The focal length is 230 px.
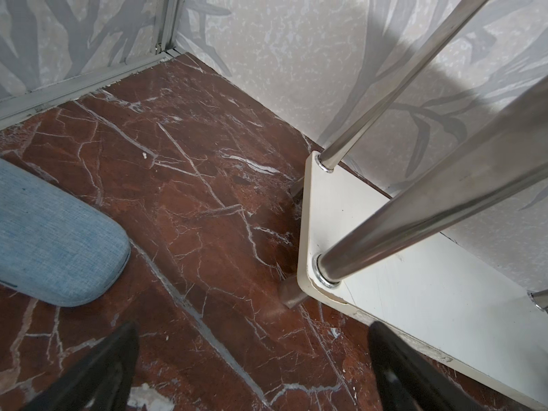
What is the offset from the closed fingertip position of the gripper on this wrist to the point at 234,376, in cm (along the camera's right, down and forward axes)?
(-2.4, 7.7, 8.8)

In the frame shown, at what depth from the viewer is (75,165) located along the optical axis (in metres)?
0.205

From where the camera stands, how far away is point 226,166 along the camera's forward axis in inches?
12.54

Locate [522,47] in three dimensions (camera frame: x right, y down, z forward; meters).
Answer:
(0.395, -0.237, 0.403)

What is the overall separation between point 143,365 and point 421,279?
29.5 cm

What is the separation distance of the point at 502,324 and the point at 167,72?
23.58 inches

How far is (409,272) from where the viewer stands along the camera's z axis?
0.280m

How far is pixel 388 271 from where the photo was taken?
0.259 metres

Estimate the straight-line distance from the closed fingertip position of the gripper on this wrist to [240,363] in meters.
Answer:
0.122

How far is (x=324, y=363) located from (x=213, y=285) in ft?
0.428

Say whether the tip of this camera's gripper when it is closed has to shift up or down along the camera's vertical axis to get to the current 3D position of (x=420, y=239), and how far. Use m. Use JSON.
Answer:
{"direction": "up", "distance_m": 0.031}

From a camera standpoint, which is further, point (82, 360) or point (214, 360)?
point (214, 360)

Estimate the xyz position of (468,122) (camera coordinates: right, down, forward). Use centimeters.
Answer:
(37.5, -15.1, 48.0)

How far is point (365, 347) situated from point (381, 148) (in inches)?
15.90

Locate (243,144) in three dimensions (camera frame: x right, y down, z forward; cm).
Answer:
(-5.1, -9.2, 37.0)

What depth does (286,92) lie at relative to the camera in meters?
0.502

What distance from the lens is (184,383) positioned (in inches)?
6.41

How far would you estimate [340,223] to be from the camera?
0.262 meters

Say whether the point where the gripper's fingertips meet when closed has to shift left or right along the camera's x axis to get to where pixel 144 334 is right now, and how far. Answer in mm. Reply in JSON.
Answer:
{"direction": "left", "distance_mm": 88}

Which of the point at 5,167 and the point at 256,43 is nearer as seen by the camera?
the point at 5,167

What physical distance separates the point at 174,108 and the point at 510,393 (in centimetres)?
51.0

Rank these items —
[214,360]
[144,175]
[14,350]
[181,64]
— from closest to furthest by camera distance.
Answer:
1. [14,350]
2. [214,360]
3. [144,175]
4. [181,64]

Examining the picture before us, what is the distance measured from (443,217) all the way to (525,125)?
0.165 feet

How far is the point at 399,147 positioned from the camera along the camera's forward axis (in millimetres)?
531

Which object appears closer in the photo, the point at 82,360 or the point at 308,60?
the point at 82,360

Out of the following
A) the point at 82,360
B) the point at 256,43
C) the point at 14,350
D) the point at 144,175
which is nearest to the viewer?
the point at 82,360

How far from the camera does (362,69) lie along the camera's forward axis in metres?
0.454
